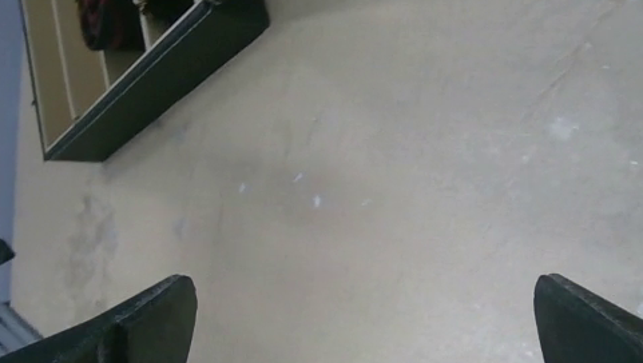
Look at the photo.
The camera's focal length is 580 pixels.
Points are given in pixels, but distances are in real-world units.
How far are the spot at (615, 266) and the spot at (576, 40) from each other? 9.5 cm
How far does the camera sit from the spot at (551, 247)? 24.3 cm
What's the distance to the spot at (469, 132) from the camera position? 27.3 cm
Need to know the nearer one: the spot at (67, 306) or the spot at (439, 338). The spot at (439, 338)
